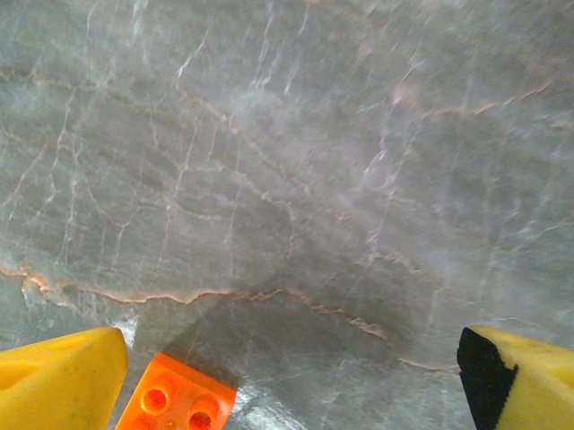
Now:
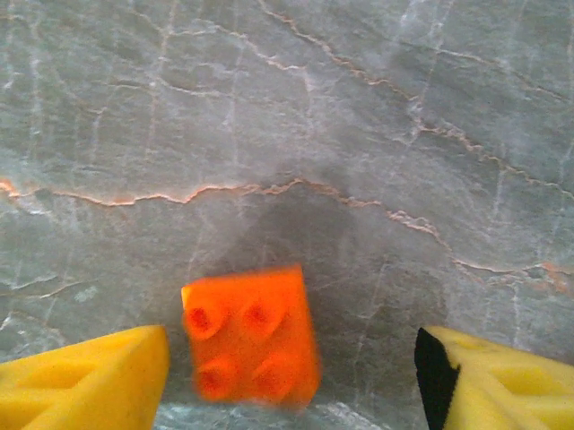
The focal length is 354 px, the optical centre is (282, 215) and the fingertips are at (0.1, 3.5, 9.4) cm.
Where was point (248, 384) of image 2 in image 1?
out of view
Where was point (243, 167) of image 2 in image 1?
[237, 278]
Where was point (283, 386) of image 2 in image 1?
out of view
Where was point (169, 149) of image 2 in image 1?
[177, 259]
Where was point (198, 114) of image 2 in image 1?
[203, 233]
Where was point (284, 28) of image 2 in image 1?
[275, 172]
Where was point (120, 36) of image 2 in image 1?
[145, 167]
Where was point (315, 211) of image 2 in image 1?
[291, 315]
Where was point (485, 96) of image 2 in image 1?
[424, 233]
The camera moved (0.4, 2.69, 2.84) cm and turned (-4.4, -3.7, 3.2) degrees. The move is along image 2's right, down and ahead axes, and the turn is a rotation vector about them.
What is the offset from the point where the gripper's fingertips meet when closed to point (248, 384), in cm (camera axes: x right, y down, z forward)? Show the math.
In image 1: out of view, so can't triangulate
Estimated depth: about 8.8 cm
Right of the camera = (x - centre x) * depth / focal length = (248 - 282) * 8.8 / 354 = -0.8 cm
Down from the camera = (y - centre y) * depth / focal length = (384 - 215) * 8.8 / 354 = 4.2 cm
From the fingertips = (right, down, depth) - fingertips = (-0.8, 4.2, 8.8) - (0.1, 3.5, 9.4) = (-0.9, 0.7, -0.6) cm
Between the fingers? yes
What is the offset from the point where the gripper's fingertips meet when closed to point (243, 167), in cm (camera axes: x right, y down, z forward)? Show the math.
In image 1: (237, 278)
Lens distortion: small
Corrected for the turn = (237, 278) rotated by (4.4, 3.7, -3.2) degrees = (263, 252)
Parallax in y = 252 - 167 = 85 px
Pixels from centre = 252 - 215 = 37 px
Depth = (focal length * move down - pixels from centre * move ahead) / parallax = (354 * 2.69 - 37 * 2.84) / 85 = (952.26 - 105.08) / 85 = 847.18 / 85 = 10.0 cm
Right of the camera = (x - centre x) * depth / focal length = (243 - 282) * 10.0 / 354 = -1.1 cm
Down from the camera = (y - centre y) * depth / focal length = (167 - 215) * 10.0 / 354 = -1.4 cm
From the fingertips = (right, down, depth) - fingertips = (-1.1, -1.4, 10.0) - (0.1, 3.5, 9.4) = (-1.2, -4.9, 0.6) cm
Between the fingers? no
